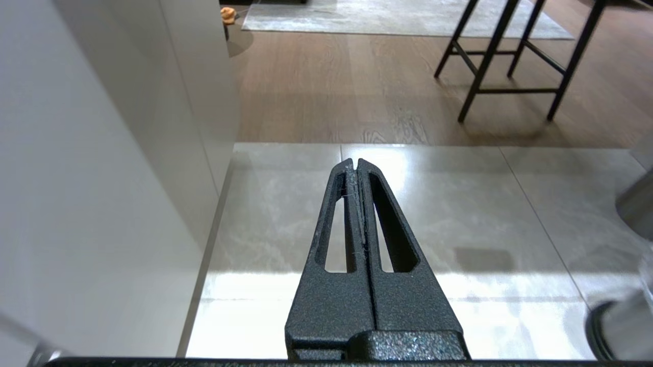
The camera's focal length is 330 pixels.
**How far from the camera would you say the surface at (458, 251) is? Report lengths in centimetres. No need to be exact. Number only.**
98

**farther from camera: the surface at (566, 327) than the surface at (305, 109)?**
No

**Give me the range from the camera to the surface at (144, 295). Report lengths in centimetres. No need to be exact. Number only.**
53

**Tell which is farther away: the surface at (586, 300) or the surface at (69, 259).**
surface at (586, 300)

